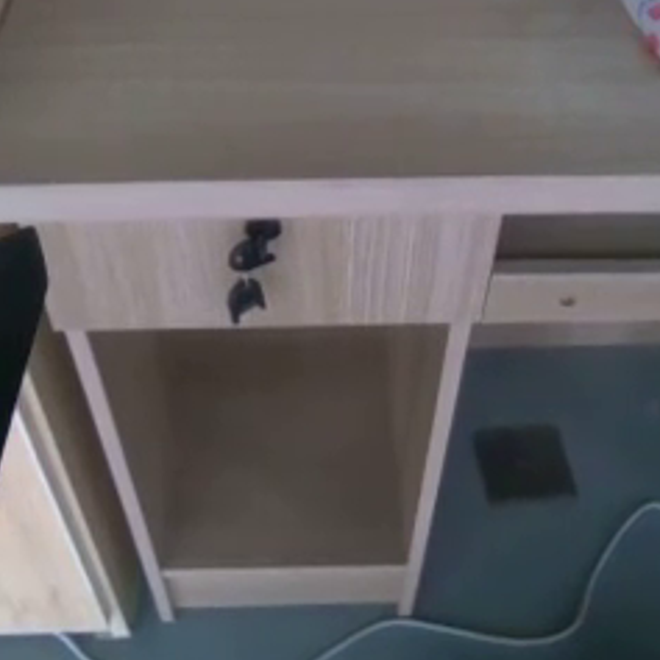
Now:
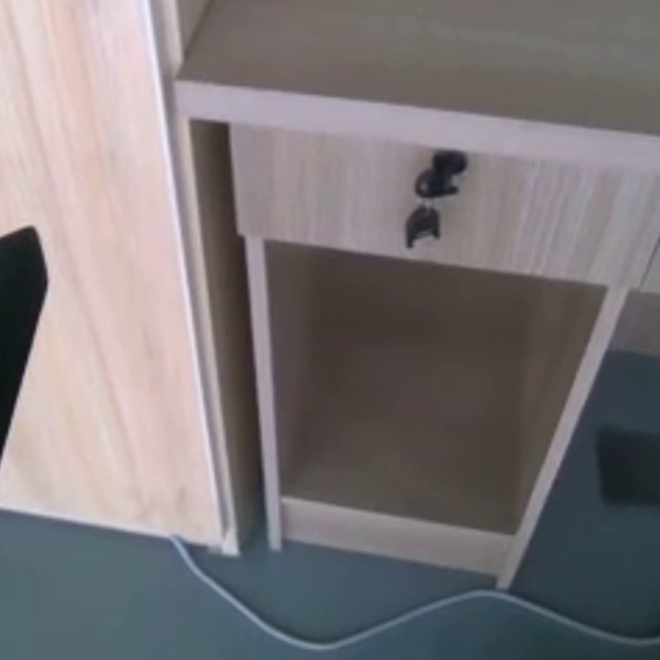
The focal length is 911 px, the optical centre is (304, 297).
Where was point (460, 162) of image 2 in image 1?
[274, 229]
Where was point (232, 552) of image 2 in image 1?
[122, 634]
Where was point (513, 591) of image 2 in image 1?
[416, 616]
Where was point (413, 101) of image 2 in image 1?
[211, 174]
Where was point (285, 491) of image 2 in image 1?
[165, 565]
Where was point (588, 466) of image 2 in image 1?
[469, 470]
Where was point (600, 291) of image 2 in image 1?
[442, 328]
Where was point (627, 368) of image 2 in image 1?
[491, 366]
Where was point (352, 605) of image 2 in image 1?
out of view
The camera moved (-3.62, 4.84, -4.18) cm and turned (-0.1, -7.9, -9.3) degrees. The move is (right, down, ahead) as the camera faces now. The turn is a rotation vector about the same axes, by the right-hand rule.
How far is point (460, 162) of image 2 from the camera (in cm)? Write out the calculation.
In image 1: (274, 229)
Lens distortion: small
Without the rotation = (274, 229) rotated by (0.1, 7.9, 9.3) degrees = (411, 233)
Shift in y = 233 - 162 = 71 px
Pixels from centre = 233 - 297 = -64 px
Depth = (focal length * move down - pixels from centre * move ahead) / shift = (911 * 4.84 - (-64) * (-4.18)) / 71 = (4409.24 - 267.52) / 71 = 4141.72 / 71 = 58.3 cm
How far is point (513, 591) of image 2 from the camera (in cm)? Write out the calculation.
In image 1: (416, 616)
Lens distortion: small
Without the rotation = (416, 616) rotated by (0.1, 7.9, 9.3) degrees = (491, 646)
Shift in y = 646 - 591 = 55 px
Pixels from centre = 646 - 297 = 349 px
Depth = (focal length * move down - pixels from centre * move ahead) / shift = (911 * 4.84 - 349 * (-4.18)) / 55 = (4409.24 - (-1458.82)) / 55 = 5868.06 / 55 = 106.7 cm
